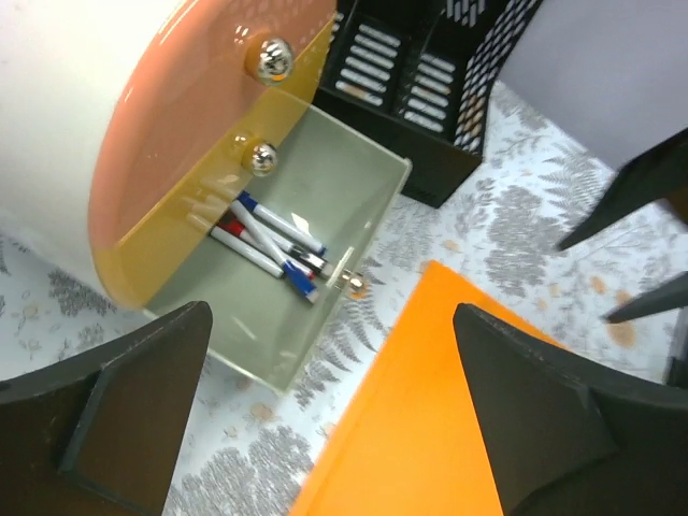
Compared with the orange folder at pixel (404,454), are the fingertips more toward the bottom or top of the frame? top
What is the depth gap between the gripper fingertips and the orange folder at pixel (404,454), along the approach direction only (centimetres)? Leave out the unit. 1.7
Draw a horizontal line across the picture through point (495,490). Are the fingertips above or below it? above
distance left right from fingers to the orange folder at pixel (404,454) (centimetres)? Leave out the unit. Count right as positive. +5.8
